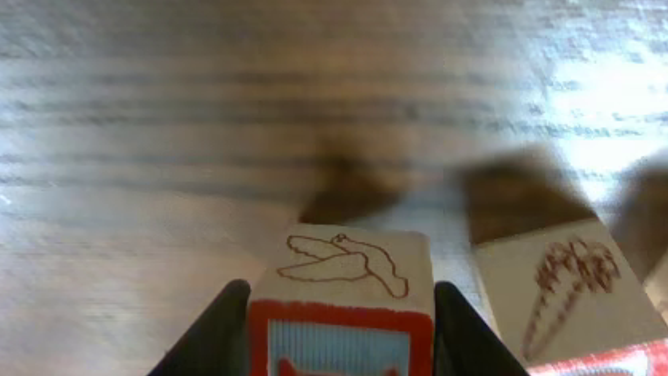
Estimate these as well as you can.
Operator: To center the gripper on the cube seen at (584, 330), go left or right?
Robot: Right.
